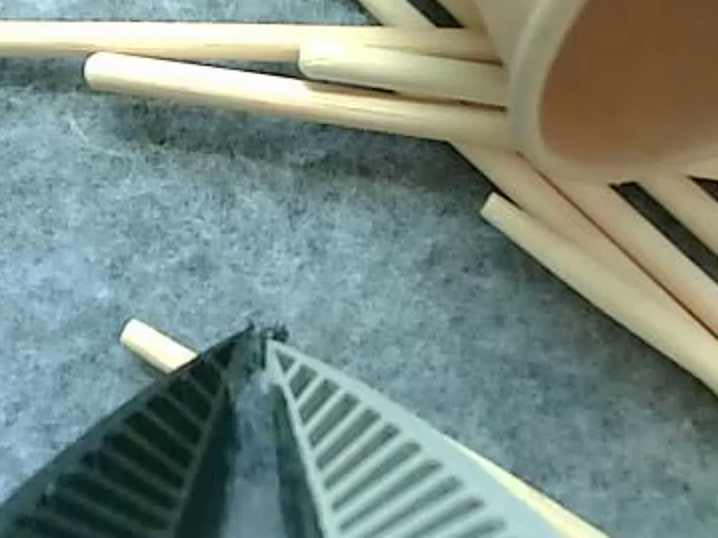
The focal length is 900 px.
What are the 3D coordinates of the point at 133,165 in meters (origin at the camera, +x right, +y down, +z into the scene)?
(-0.035, -0.016, 0.139)

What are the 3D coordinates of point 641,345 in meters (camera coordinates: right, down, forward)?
(0.041, 0.011, 0.137)

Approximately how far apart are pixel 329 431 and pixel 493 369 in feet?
0.122

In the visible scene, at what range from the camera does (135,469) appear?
10.2 cm

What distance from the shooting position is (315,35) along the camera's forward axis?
0.131m

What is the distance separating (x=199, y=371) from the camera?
0.395ft

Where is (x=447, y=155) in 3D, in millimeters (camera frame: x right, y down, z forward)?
(14, -18, 139)

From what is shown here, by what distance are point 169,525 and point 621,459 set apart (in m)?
0.071

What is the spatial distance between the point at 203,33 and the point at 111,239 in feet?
0.115

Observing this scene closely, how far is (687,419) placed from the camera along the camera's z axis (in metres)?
0.137

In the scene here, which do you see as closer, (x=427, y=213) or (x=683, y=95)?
(x=683, y=95)

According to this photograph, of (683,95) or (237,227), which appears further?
(237,227)

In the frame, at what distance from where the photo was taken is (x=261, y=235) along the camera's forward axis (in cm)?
13.9

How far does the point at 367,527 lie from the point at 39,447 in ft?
0.218

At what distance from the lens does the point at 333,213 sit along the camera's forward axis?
0.139 m

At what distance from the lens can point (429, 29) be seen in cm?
13.7

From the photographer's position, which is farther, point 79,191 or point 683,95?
point 79,191

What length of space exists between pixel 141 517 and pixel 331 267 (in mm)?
54

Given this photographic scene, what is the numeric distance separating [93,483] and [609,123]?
0.075 meters

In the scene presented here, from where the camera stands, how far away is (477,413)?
0.450ft

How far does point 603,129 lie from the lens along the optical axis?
11.4 centimetres
